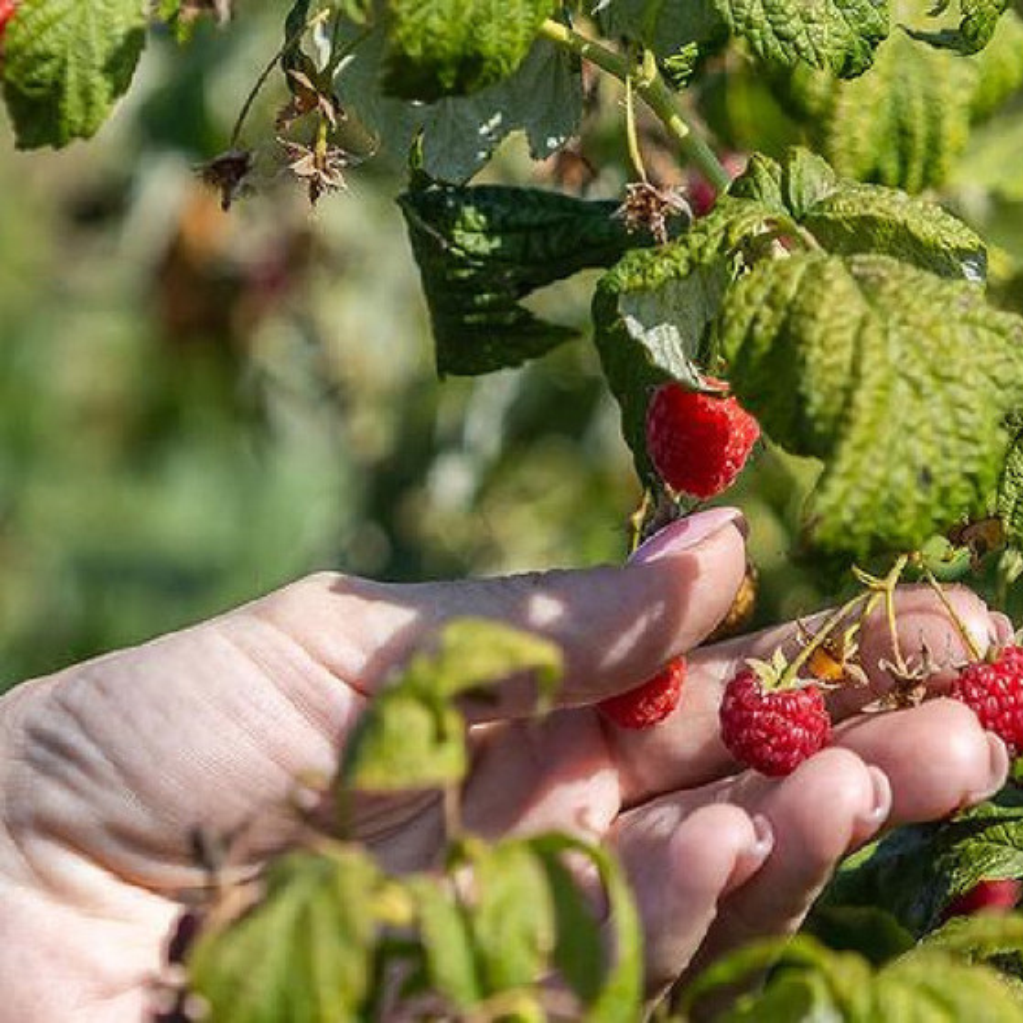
* **width (the green leaf at (875,388)):** 1.6 in
* **width of the raspberry at (698,438):** 0.7 in
* **depth order the green leaf at (875,388) vs the raspberry at (698,438) - farther:** the raspberry
* **3D dist the green leaf at (875,388) to the raspberry at (698,438):** 2.8 in
